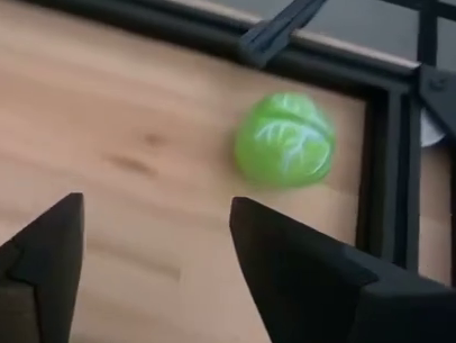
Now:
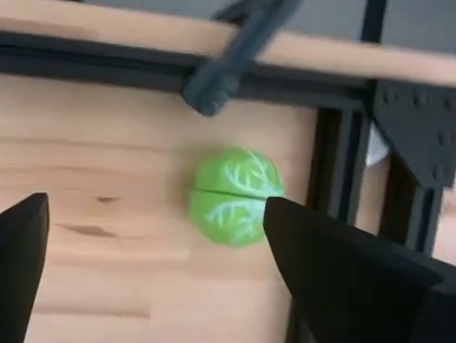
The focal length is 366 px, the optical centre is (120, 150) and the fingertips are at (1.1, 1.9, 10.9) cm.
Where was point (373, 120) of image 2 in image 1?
[423, 104]
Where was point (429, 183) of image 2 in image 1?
out of view
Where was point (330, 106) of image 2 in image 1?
[377, 84]
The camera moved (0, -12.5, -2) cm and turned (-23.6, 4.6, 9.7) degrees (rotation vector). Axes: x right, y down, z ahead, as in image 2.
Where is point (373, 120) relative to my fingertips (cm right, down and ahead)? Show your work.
Match in image 1: (423, 104)
Lens distortion: small
Without the rotation = (423, 104) rotated by (23.6, -4.6, -9.7) degrees = (398, -116)
Parallax in y = -116 - 120 = -236 px
Pixels from centre = -116 - 150 = -266 px
Depth = (focal length * move down - pixels from centre * move ahead) / parallax = (366 * (-12.5) - (-266) * (-2)) / (-236) = (-4575 - 532) / (-236) = -5107 / (-236) = 21.6 cm
Right of the camera ~ 15.1 cm
Down from the camera ~ -1.8 cm
From the fingertips = (right, down, depth) - fingertips = (15.1, -1.8, 21.6) - (1.1, 1.9, 10.9) = (14.0, -3.7, 10.7) cm
Between the fingers? no
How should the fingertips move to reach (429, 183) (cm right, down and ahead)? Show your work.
Match in image 1: out of view, so can't triangulate
Depth ~ 21.8 cm
Right of the camera ~ 18.7 cm
Down from the camera ~ 2.0 cm
From the fingertips = (right, down, depth) - fingertips = (18.7, 2.0, 21.8) - (1.1, 1.9, 10.9) = (17.6, 0.1, 10.9) cm
Between the fingers? no
